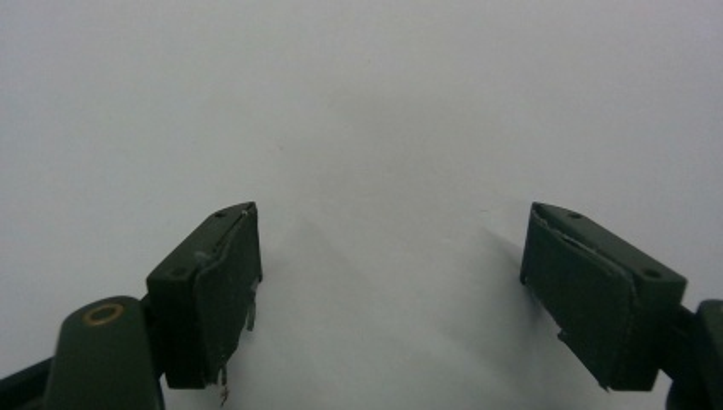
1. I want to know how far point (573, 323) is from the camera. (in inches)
Looks like 2.9 inches.
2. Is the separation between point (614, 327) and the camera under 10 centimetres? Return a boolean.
True
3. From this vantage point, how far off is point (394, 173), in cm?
I'd estimate 12.7 centimetres.
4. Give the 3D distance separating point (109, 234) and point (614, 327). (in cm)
approx 13.3 centimetres
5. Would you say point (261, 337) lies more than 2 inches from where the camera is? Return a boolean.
True
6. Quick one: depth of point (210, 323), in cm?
Its depth is about 6.7 centimetres.
